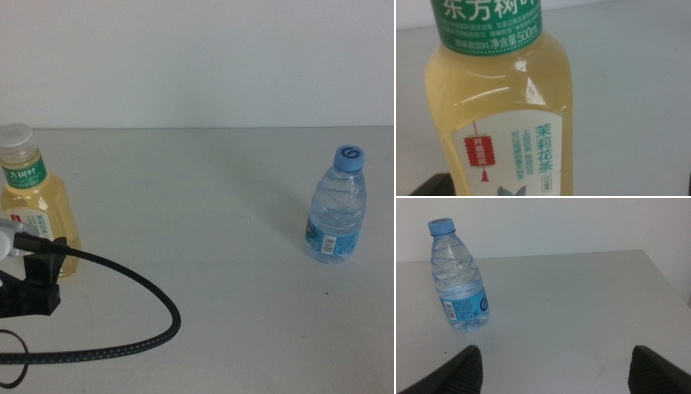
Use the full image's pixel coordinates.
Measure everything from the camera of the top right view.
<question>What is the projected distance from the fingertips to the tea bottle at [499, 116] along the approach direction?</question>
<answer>Looks like 3.3 centimeters.</answer>
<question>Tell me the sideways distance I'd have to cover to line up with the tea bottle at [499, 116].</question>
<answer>2.9 centimeters left to line up with the tea bottle at [499, 116].</answer>
